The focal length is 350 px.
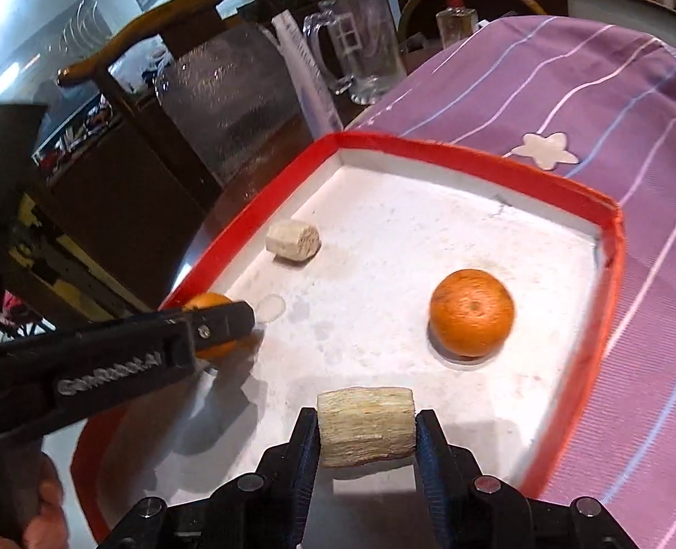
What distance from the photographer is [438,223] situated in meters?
0.19

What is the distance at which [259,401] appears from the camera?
0.16 meters

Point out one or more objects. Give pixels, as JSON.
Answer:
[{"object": "glass mug", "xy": [364, 50]}]

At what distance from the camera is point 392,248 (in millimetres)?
191

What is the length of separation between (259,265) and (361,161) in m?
0.10

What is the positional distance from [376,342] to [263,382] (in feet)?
0.20

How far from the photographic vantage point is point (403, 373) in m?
0.14

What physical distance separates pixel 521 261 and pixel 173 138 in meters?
0.52

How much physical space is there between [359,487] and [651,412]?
0.14 metres

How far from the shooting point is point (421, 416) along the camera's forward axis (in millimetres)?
107

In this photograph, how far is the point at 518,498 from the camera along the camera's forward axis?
0.196 ft

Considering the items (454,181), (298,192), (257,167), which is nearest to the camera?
(454,181)

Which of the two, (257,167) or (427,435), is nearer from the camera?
(427,435)

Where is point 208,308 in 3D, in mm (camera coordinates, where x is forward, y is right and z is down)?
(143, -57, 13)

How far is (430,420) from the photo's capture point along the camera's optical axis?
104 mm

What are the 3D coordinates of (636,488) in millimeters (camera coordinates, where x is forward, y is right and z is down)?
(77, 120, 81)

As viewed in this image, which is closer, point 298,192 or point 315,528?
point 315,528

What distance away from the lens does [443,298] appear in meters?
0.13
